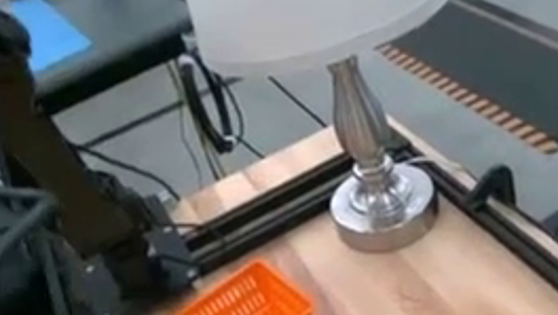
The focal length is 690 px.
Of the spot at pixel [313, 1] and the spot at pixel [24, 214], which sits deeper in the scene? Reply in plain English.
The spot at pixel [313, 1], I'd say.
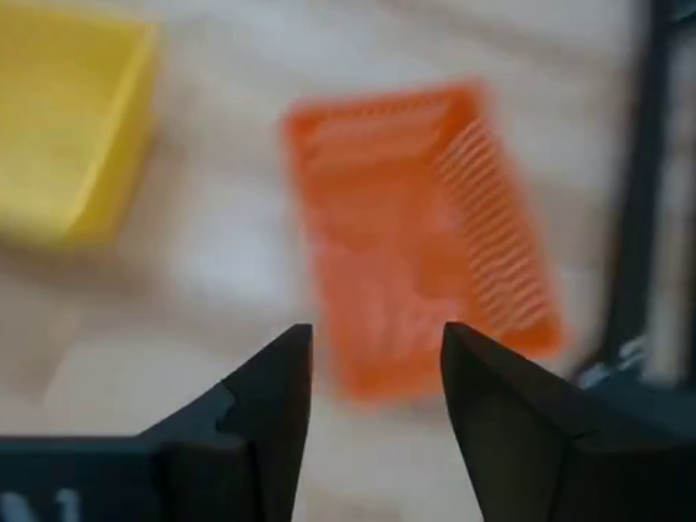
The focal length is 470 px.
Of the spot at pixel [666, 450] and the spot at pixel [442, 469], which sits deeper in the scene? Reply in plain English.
The spot at pixel [442, 469], I'd say.
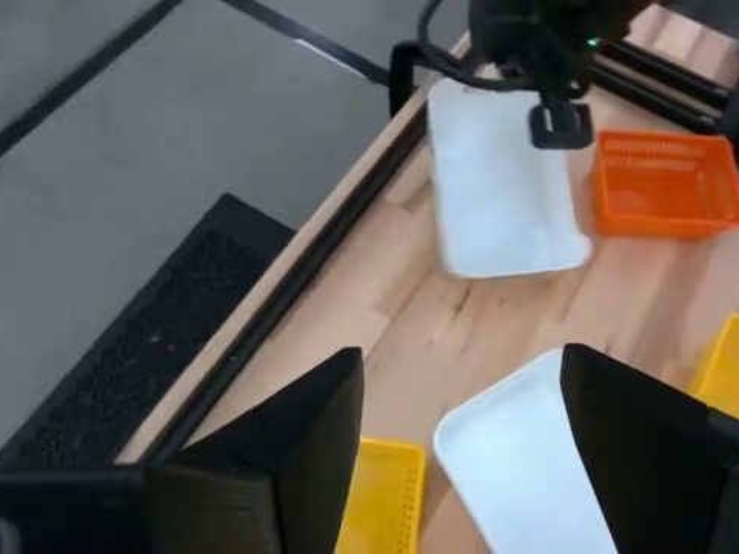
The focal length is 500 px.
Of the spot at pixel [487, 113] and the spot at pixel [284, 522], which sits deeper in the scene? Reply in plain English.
The spot at pixel [487, 113], I'd say.
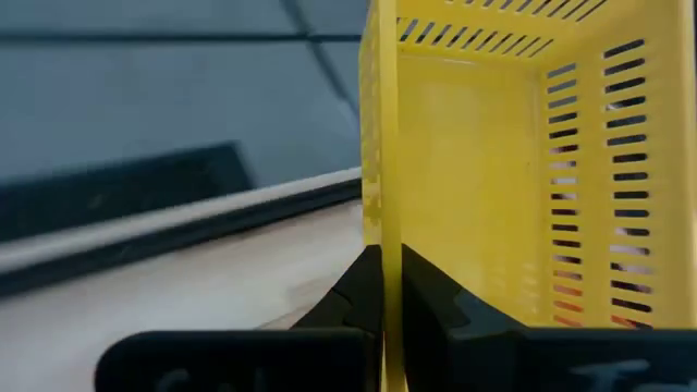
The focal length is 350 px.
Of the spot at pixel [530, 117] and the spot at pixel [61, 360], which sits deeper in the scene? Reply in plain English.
The spot at pixel [61, 360], I'd say.
